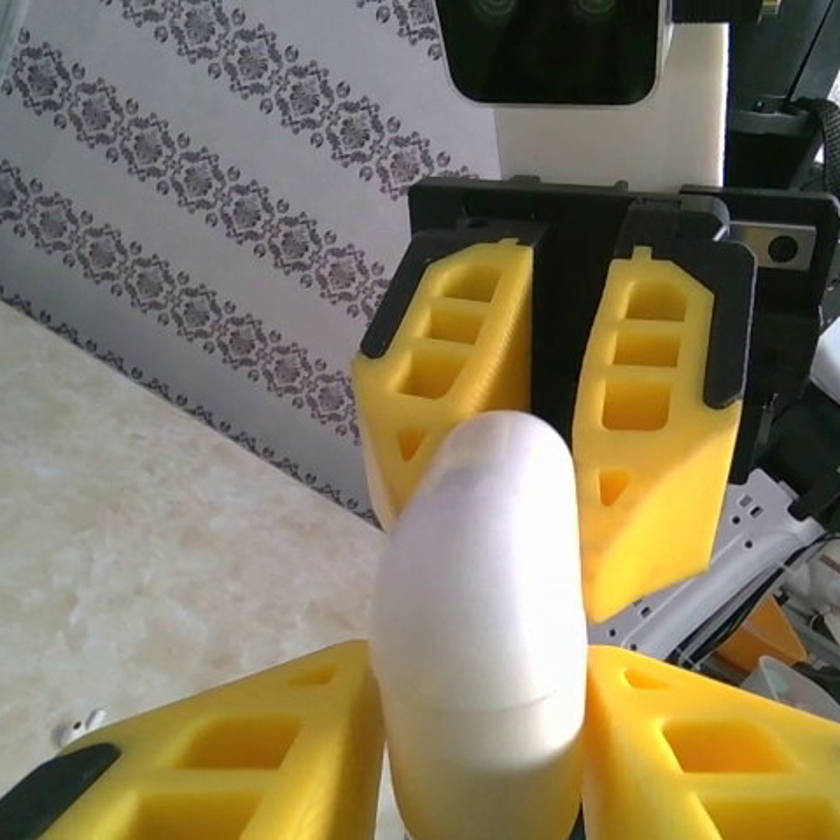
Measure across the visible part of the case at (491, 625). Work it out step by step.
Physical span ≈ 2.3 cm
Endpoints: (371, 625), (585, 625)
Apparent span = 585 − 371 = 214 px
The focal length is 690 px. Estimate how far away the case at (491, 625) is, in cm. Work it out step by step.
Depth = focal length × physical span ÷ apparent span = 690 × 2.3 ÷ 214 = 7.4 cm
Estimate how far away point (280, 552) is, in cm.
65.5
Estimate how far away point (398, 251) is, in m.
0.74
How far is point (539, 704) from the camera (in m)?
0.07
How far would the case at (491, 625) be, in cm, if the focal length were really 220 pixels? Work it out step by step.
Depth = focal length × physical span ÷ apparent span = 220 × 2.3 ÷ 214 = 2.4 cm
